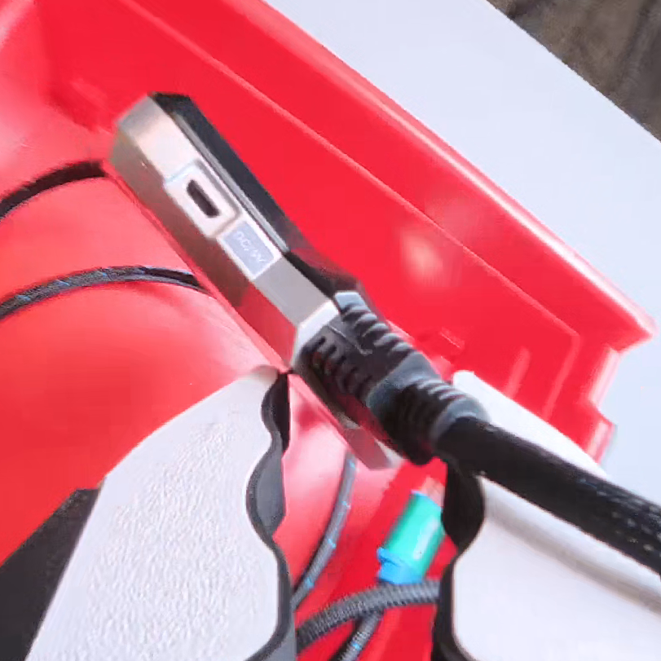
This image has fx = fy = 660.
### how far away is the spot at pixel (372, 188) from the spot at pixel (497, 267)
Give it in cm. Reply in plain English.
Around 5 cm, point to point.

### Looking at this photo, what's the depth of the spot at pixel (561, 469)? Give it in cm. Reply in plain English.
8 cm.

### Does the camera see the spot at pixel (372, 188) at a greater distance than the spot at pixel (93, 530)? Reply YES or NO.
YES.

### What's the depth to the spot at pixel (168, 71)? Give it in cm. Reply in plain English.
21 cm, roughly.

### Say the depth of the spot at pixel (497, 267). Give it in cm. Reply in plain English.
Around 21 cm.

